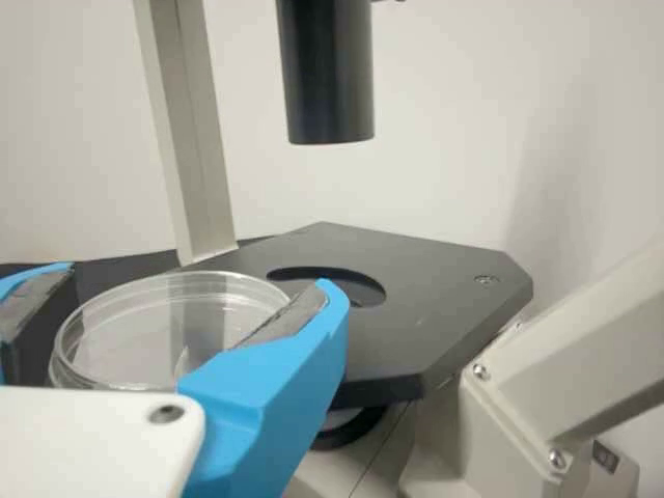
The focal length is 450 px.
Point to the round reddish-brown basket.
The camera can't see the round reddish-brown basket from here.
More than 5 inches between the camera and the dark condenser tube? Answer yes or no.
yes
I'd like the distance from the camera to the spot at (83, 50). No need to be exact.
34 inches
